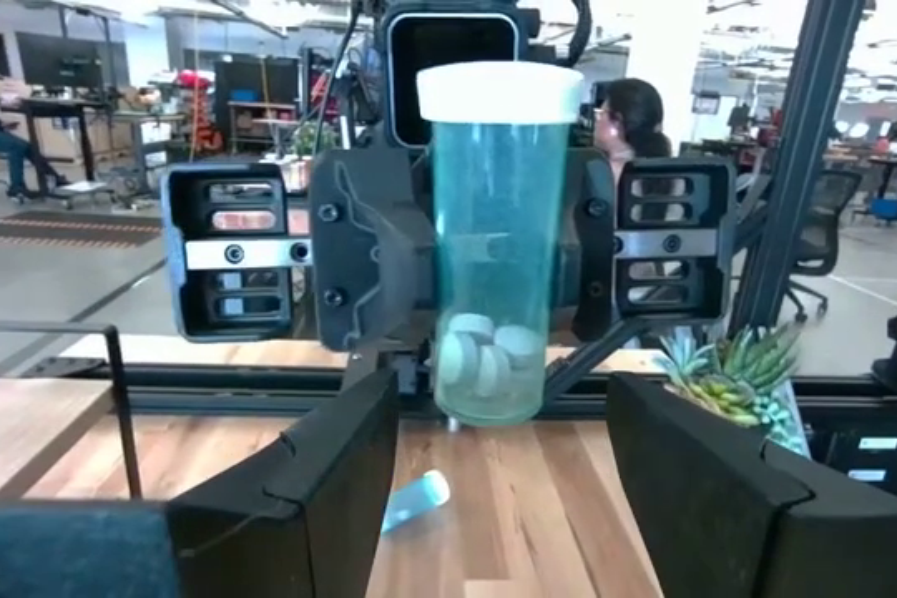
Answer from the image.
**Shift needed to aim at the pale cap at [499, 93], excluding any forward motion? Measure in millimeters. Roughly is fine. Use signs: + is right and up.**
-5, +57

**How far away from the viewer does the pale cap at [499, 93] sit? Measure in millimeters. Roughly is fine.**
84

